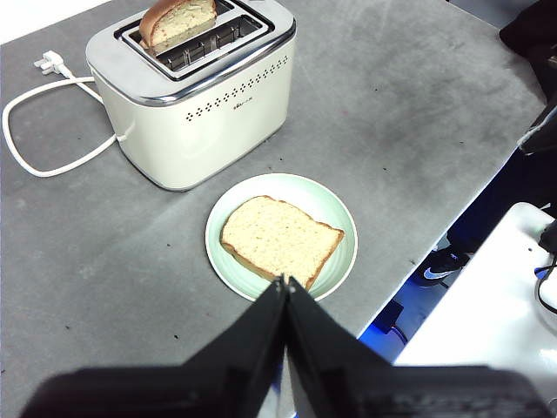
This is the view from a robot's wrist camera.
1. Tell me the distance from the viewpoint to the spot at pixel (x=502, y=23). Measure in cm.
Around 88.0 cm
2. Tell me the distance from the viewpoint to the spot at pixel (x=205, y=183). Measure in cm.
Around 58.6 cm
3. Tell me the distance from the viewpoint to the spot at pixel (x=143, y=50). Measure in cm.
Around 45.3 cm
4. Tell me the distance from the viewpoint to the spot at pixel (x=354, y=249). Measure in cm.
Around 52.6 cm
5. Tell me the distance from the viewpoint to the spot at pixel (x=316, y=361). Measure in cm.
Around 7.9 cm
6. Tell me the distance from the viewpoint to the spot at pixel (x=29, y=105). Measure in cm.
Around 64.1 cm
